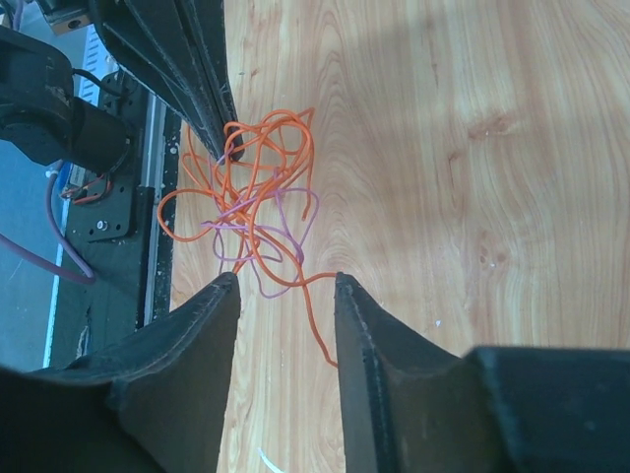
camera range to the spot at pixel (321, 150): 35.0 cm
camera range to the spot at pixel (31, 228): 48.9 cm
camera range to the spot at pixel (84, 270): 42.7 cm
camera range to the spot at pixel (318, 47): 37.3 cm
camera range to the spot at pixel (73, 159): 39.5 cm
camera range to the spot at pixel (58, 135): 35.6 cm
